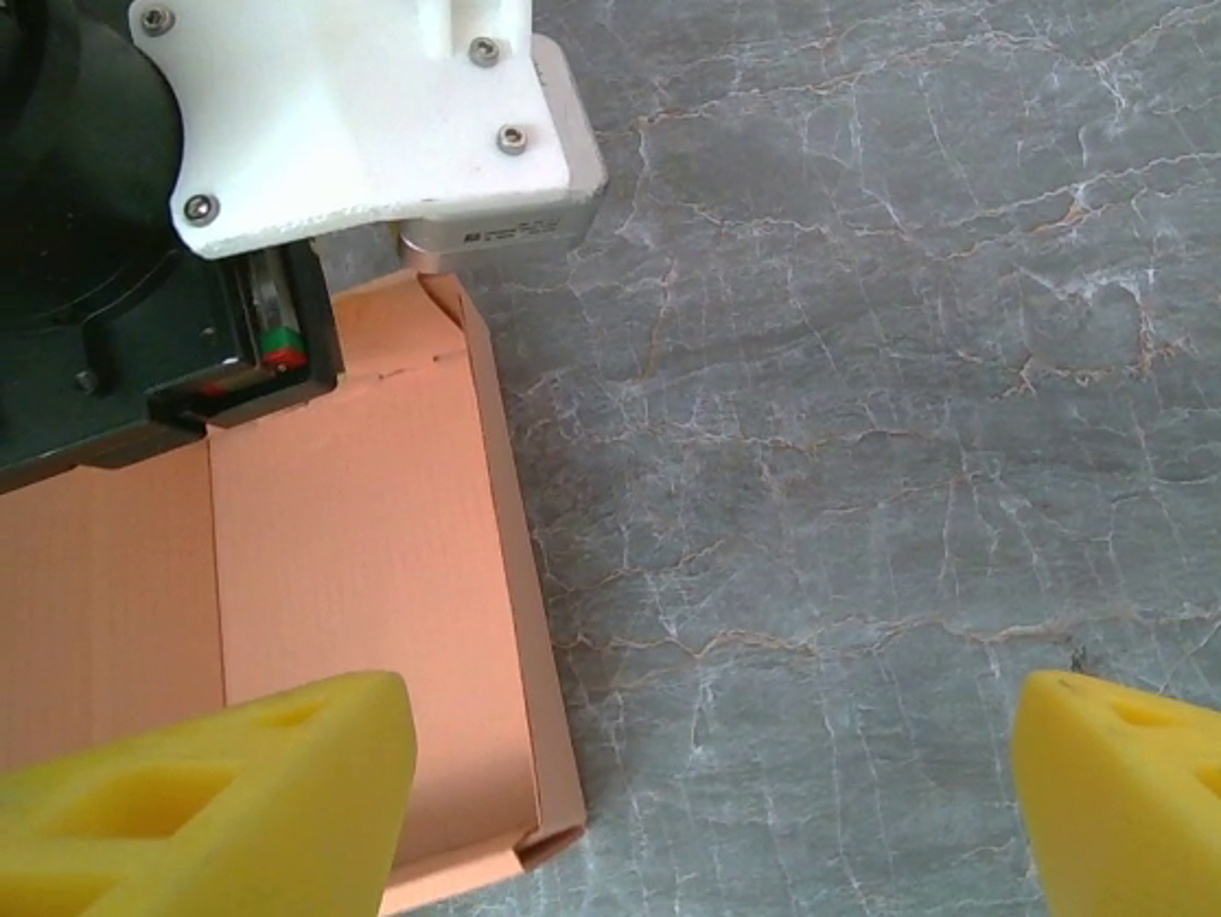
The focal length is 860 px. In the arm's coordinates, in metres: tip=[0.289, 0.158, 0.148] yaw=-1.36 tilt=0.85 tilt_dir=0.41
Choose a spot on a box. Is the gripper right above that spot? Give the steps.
Box: pixel (353, 552)
Going straight down, the gripper lands at: (831, 715)
Gap right in the image: about -0.138 m
Gap up in the image: about 0.046 m
Image right, in the arm's axes = (cos(yaw), sin(yaw)) = (cos(-1.36), sin(-1.36)) = (0.209, -0.978)
Image up, in the arm's axes = (-sin(yaw), cos(yaw)) = (0.978, 0.209)
Move = gap right * image right + gap up * image up = -0.138 * (0.209, -0.978) + 0.046 * (0.978, 0.209) = (0.016, 0.145) m
Goal = tip + move = (0.289, 0.158) + (0.016, 0.145) = (0.305, 0.303) m
Distance to move = sqrt(0.016^2 + 0.145^2) = 0.146 m
Lined up (within 0.02 m)? 0.146 >= 0.02, so no
